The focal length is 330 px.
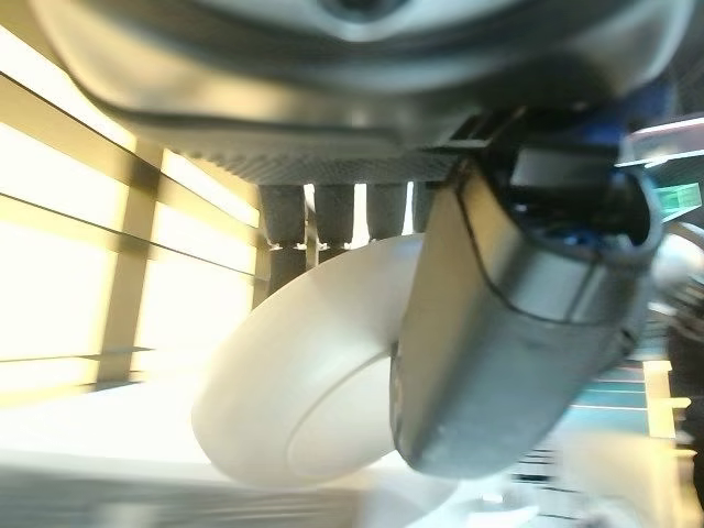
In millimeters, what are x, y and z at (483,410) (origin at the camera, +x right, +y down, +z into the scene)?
(26, 28, 73)

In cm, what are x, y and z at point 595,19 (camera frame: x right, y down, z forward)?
(2.9, -3.3, 4.1)

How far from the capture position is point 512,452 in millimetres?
86

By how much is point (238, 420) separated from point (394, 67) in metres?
0.12

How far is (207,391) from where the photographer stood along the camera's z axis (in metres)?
0.12

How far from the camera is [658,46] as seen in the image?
0.04 metres

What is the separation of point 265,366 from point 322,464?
2.62 inches

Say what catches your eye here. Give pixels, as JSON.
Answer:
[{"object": "plate", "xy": [297, 406]}]

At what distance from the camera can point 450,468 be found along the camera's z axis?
0.09m

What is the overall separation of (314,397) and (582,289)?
90 millimetres

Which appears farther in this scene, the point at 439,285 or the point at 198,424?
the point at 198,424

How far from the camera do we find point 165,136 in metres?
0.06

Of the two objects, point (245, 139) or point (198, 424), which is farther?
point (198, 424)

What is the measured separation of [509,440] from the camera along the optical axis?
0.08 m

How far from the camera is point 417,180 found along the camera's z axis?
9.5cm

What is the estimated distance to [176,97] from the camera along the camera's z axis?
0.05m

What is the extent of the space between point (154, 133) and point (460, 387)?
7.6cm
